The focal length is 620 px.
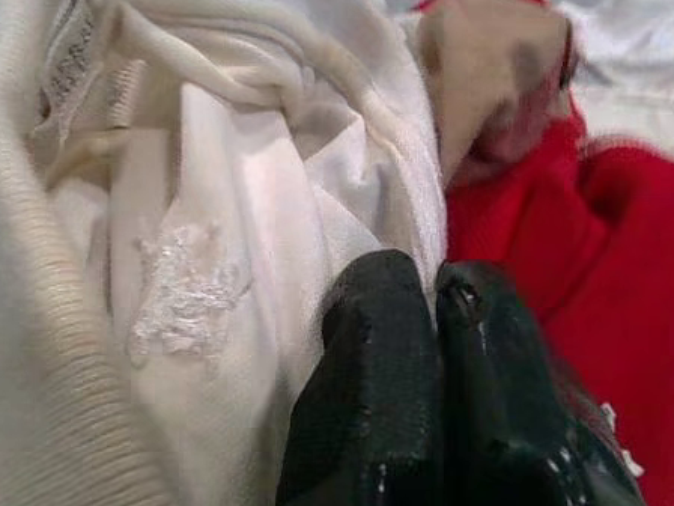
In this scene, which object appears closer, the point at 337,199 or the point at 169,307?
the point at 169,307

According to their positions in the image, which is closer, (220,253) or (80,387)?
(80,387)

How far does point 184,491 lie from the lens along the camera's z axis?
70mm

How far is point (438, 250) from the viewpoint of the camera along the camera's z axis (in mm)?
106

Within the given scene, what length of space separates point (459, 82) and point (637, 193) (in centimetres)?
4.4

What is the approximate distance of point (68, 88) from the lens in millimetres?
106

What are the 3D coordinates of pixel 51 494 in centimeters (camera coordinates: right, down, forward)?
(-2.9, 2.5, 6.5)

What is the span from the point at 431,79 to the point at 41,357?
4.03 inches

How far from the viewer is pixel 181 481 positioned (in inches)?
2.80

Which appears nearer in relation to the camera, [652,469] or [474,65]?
[652,469]

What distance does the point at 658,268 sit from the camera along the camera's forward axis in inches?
4.31

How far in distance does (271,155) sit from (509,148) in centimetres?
5.3

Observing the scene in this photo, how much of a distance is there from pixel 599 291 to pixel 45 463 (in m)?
0.091

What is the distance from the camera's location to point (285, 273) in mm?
99

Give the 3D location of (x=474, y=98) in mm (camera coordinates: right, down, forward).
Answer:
(30, -33, 131)

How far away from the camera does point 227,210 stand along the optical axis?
0.341 feet

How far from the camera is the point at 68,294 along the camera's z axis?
7.2 cm

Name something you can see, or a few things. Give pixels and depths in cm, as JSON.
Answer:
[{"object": "sewn-in label", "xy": [65, 42], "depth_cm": 10.2}, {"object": "cream sweater", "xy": [27, 372], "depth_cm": 7.0}]
